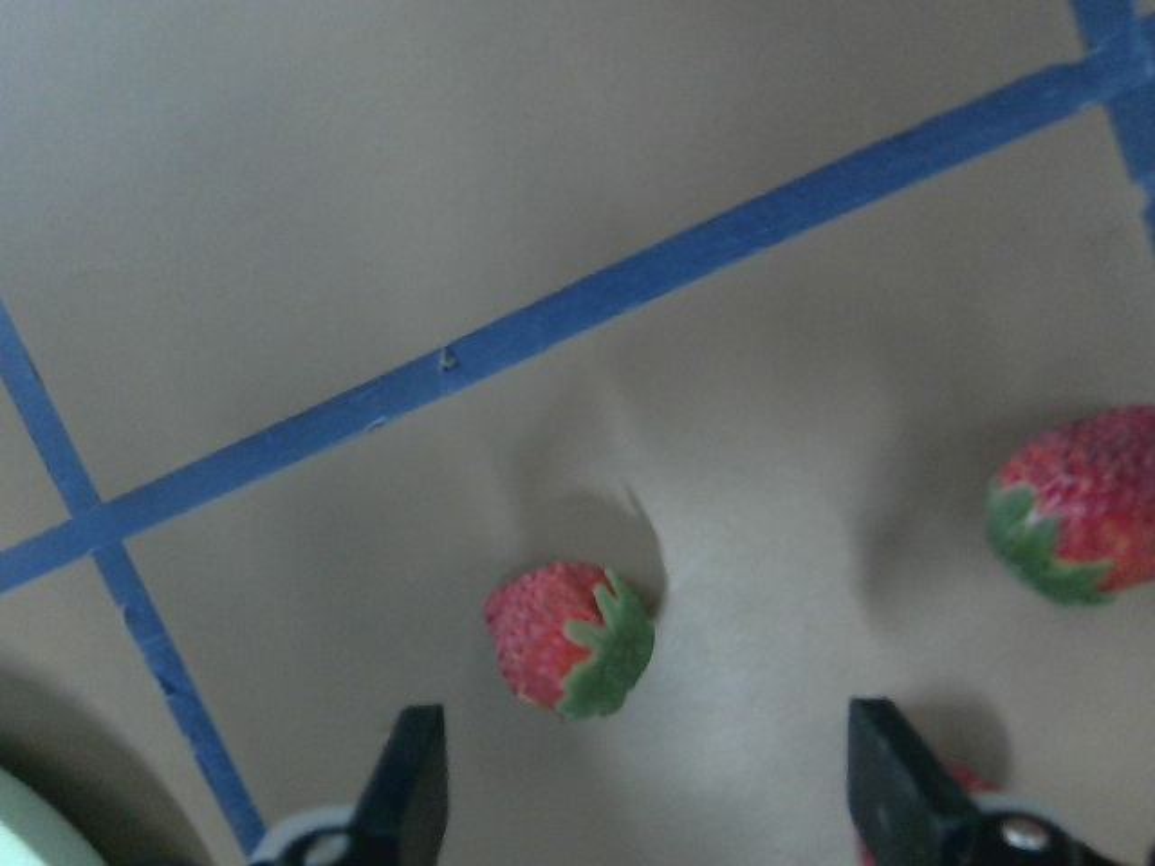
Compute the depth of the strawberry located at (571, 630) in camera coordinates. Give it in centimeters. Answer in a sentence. The strawberry located at (571, 630) is at a depth of 17.5 cm.
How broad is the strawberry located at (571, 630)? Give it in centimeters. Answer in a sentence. The strawberry located at (571, 630) is roughly 3.4 cm across.
